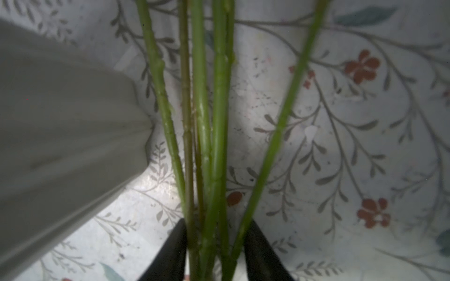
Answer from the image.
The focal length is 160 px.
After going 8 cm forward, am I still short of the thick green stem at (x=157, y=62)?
nope
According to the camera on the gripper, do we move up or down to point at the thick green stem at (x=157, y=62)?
Up from the camera's view.
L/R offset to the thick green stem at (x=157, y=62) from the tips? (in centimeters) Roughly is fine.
Something like 3 cm left.
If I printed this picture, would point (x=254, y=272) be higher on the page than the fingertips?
Nope.
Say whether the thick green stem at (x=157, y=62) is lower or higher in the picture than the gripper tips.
The thick green stem at (x=157, y=62) is higher in the picture.
